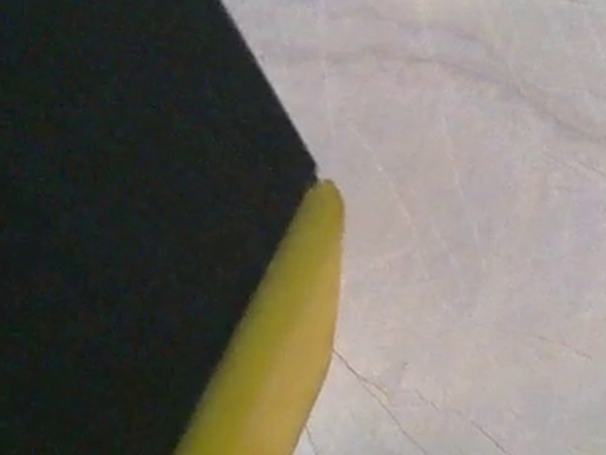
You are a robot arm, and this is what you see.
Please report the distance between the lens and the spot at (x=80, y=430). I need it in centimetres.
5.3
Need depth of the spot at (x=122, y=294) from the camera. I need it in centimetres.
5.4
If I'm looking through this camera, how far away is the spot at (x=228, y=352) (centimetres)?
6.1
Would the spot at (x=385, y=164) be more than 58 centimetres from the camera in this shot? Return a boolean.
false
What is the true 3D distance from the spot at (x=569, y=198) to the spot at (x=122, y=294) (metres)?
0.204
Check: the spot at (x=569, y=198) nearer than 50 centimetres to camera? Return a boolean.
true
